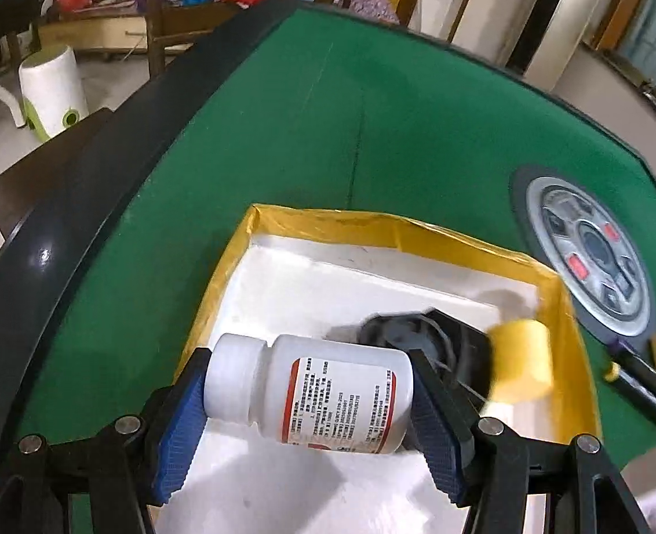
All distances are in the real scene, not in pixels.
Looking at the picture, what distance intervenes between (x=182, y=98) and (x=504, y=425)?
0.980 ft

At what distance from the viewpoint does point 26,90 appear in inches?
36.19

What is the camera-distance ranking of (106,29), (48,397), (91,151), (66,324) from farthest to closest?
(106,29) > (91,151) > (66,324) > (48,397)

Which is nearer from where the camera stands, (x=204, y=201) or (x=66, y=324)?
(x=66, y=324)

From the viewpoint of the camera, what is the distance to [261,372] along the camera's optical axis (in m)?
0.097

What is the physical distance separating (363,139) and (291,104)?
7.0cm

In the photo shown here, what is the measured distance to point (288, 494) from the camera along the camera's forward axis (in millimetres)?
118

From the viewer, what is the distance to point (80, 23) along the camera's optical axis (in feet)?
4.352

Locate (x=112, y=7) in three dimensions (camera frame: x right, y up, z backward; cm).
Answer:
(-122.8, 151.3, -136.2)

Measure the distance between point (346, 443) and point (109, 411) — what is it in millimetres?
103

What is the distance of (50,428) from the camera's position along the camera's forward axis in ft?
0.356

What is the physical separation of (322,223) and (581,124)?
64.5 centimetres

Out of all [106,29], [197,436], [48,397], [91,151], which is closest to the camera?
[197,436]

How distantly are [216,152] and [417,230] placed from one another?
145mm

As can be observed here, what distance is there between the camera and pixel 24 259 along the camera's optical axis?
142mm

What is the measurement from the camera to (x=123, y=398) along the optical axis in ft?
0.420

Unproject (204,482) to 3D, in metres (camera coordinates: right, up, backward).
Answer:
(-0.045, -0.082, -0.111)

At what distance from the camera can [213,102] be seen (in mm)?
260

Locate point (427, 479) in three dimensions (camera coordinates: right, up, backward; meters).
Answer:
(0.045, -0.094, -0.134)

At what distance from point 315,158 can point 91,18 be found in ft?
7.121

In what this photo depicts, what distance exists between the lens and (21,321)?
0.408ft

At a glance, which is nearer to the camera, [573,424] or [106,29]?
[573,424]

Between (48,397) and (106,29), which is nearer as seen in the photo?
(48,397)
